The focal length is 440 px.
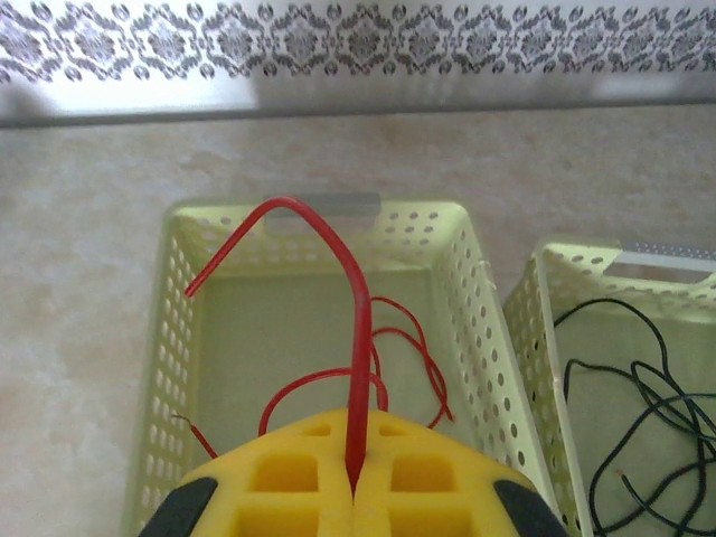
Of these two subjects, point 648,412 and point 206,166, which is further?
point 206,166

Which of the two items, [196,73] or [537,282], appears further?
[196,73]

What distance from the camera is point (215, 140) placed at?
1.413 feet

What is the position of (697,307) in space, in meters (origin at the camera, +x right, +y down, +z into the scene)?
(0.284, 0.029, 0.355)

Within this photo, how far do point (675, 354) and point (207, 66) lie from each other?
482mm

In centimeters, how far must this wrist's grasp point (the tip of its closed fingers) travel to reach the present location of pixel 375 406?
23.3

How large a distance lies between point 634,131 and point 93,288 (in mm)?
573

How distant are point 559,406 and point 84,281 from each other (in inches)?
13.70

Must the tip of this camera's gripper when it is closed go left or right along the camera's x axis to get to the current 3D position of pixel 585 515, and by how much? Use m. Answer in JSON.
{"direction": "right", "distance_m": 0.116}

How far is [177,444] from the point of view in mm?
263

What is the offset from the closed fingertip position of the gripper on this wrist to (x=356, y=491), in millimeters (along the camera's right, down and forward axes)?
(0, -3, -31)

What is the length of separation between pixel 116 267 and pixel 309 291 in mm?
156

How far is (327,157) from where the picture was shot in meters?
0.433

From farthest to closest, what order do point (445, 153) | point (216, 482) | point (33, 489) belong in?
point (445, 153), point (33, 489), point (216, 482)

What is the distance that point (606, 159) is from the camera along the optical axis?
0.468 m

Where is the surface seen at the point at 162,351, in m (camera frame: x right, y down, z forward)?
(-0.108, 0.046, 0.251)

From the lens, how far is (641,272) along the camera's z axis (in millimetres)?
325

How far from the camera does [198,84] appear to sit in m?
0.427

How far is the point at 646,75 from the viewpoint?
0.503 meters

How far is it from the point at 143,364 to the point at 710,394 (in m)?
0.401

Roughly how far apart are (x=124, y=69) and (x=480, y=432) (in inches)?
16.96

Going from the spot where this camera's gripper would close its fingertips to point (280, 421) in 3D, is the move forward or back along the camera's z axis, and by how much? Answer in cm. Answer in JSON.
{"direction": "forward", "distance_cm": 20.9}

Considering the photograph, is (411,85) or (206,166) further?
(411,85)

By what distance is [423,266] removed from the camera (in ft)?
1.215

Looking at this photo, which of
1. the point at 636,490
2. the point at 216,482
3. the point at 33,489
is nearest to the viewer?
the point at 216,482

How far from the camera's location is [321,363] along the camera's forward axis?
326 mm

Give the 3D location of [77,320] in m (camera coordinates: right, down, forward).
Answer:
(-0.205, 0.036, 0.328)
